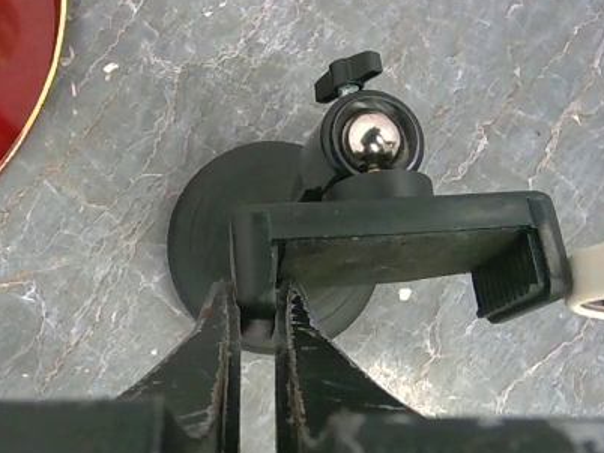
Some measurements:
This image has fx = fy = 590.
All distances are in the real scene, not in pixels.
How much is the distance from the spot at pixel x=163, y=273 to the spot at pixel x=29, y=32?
14.9 cm
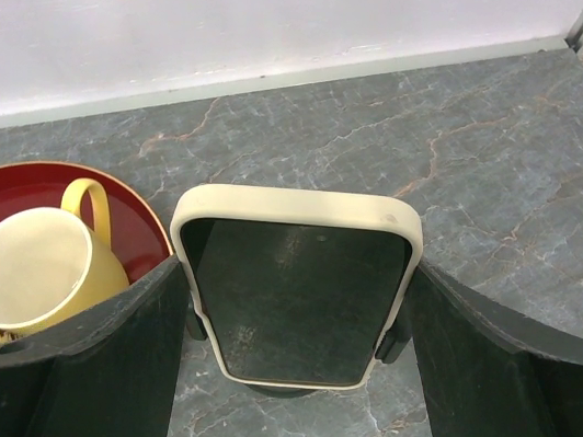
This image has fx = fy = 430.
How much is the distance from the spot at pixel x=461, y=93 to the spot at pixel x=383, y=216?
40.2 cm
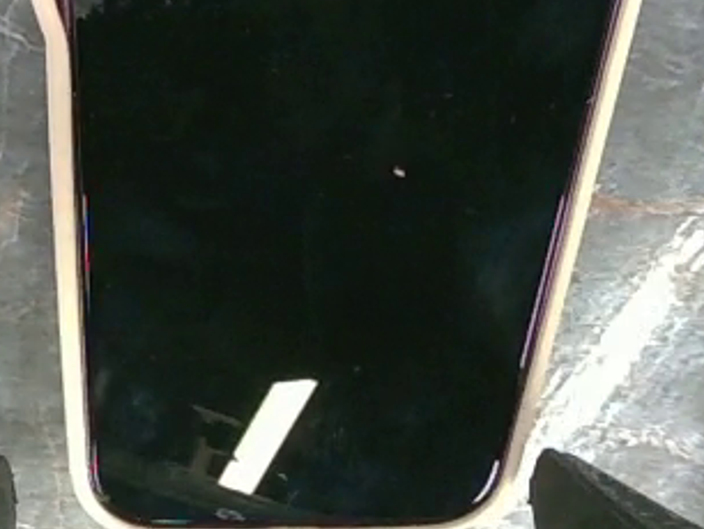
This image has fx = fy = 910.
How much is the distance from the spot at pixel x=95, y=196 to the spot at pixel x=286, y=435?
4.9 cm
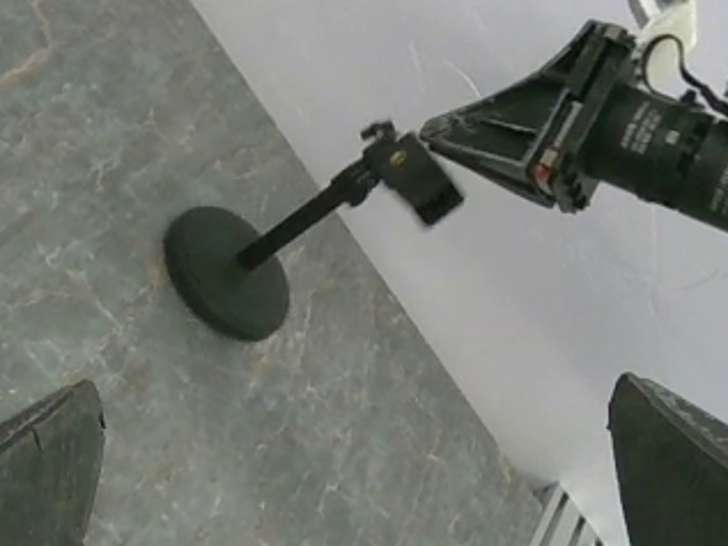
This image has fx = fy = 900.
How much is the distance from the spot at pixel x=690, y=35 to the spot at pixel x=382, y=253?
40.8 cm
